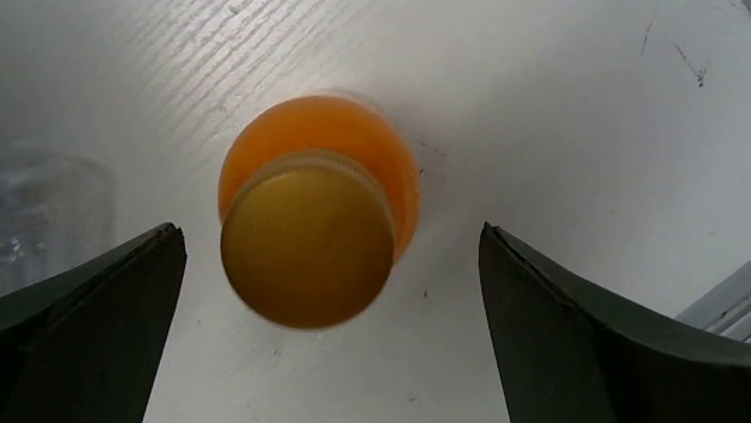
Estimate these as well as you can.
Input: how far is the hand from the orange bottle at the finger tips
a) 43 millimetres
b) 5 millimetres
c) 21 millimetres
d) 11 millimetres
Output: a
